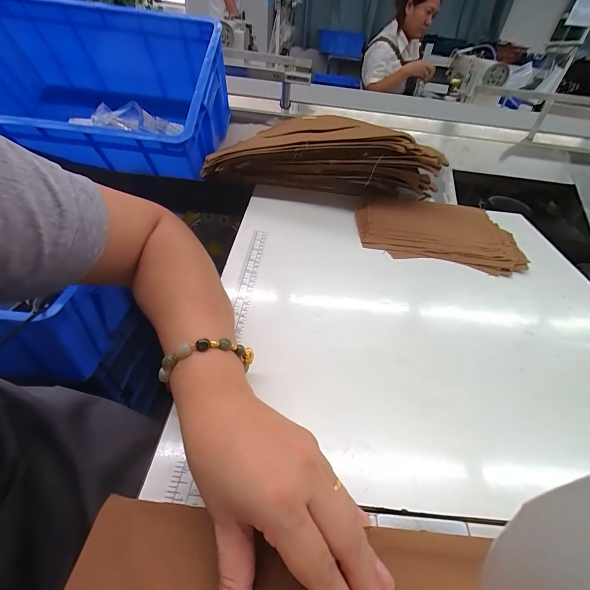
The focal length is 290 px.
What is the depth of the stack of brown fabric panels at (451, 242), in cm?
49.1
